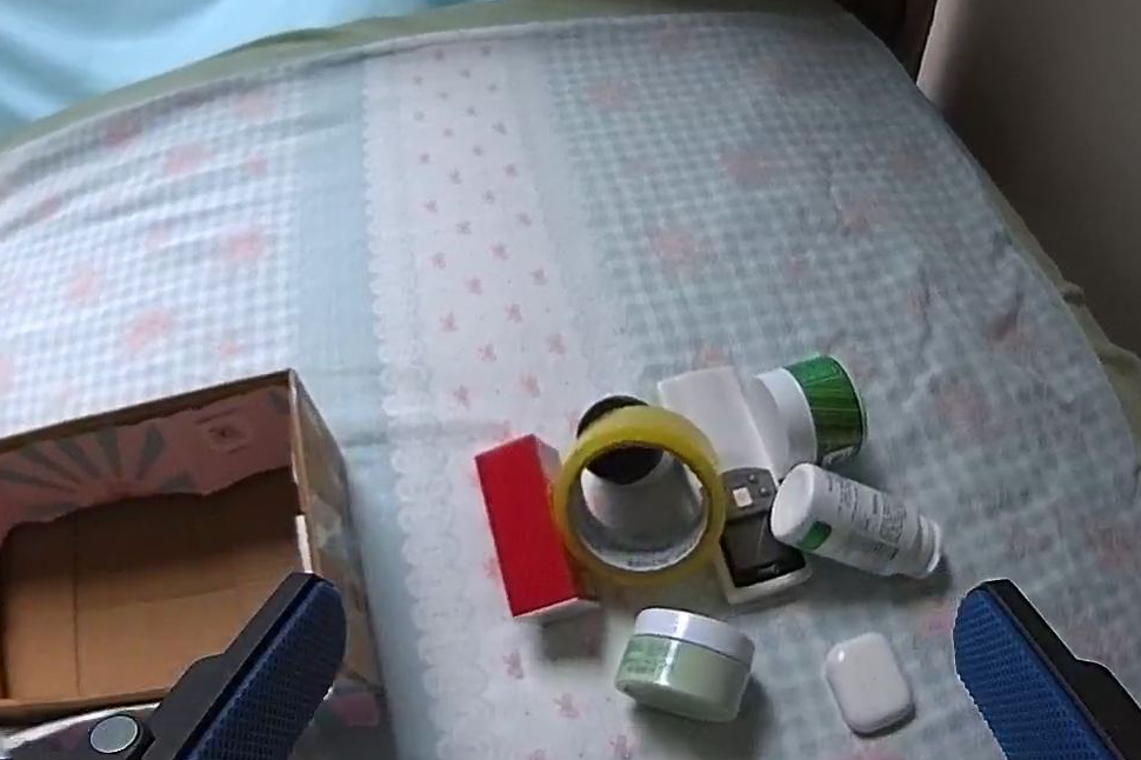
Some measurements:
When pixel columns are numbered from the left, which object has the smaller column index, the red block at (531, 528) or the green-capped jar?
The red block
Facing the camera, which way do I nudge the green-capped jar so it gets nearer the red block at (531, 528), my left or right?
Right
